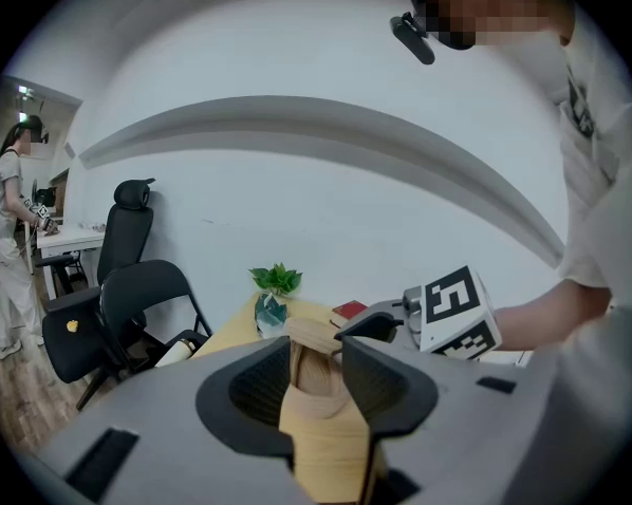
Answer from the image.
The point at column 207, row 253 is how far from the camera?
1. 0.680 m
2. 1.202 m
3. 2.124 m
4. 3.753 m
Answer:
1.
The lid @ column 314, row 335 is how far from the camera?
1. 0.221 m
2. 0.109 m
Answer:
1.
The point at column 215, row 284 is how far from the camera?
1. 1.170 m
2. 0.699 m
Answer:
2.
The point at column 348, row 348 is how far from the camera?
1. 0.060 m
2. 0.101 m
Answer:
2.
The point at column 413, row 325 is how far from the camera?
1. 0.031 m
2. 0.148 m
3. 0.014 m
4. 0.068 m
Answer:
2.
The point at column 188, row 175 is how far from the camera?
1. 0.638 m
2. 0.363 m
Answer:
1.
